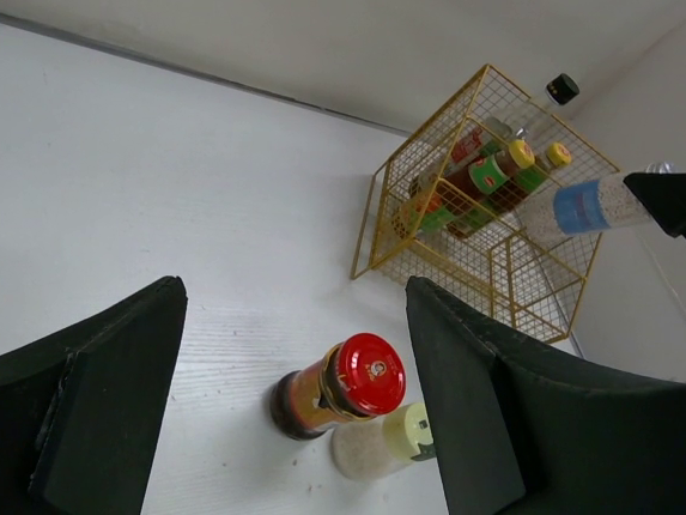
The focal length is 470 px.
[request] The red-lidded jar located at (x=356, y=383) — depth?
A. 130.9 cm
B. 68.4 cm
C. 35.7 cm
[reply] C
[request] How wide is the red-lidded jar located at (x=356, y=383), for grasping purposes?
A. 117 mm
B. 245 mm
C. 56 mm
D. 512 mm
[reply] C
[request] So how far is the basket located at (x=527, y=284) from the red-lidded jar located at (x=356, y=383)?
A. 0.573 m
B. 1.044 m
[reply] A
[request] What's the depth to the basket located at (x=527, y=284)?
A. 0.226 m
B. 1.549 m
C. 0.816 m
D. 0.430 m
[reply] C
